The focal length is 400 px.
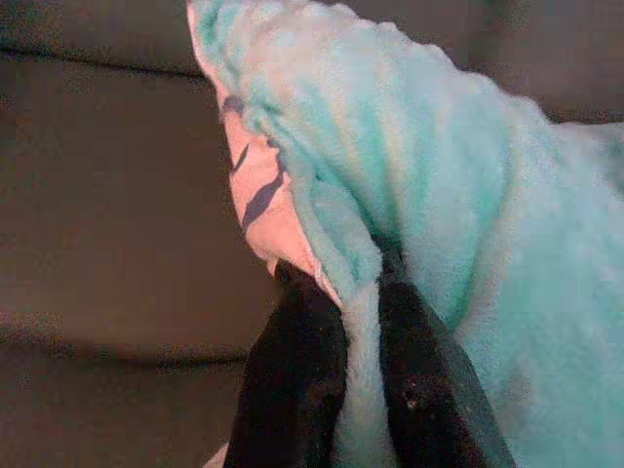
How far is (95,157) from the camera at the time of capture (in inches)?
13.85

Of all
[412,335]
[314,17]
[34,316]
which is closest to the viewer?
[412,335]

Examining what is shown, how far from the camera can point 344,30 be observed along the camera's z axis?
0.382 feet

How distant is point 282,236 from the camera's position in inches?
3.38

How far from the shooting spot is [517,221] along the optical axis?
0.098m

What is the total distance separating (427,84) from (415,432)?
0.291 feet

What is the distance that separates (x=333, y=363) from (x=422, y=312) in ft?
0.061

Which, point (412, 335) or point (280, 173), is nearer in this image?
point (412, 335)

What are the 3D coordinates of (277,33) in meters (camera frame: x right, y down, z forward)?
(-0.011, -0.059, 0.116)

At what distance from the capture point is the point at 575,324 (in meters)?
0.093

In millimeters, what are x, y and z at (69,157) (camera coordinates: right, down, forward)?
(-217, -67, 348)

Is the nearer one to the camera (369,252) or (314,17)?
(369,252)

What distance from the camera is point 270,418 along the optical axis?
0.056 metres

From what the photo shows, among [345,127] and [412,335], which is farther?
[345,127]

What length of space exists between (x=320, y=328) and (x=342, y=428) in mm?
15

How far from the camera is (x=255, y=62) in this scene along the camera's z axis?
0.115 meters

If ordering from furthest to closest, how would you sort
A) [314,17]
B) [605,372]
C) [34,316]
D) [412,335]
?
[34,316]
[314,17]
[605,372]
[412,335]

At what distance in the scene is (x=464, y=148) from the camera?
10.3 cm

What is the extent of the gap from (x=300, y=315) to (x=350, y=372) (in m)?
0.012

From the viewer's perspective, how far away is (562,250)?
10.0 centimetres

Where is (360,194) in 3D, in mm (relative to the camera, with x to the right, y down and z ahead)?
(11, -10, 99)

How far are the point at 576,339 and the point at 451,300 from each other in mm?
31

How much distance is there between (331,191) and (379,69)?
0.129 ft
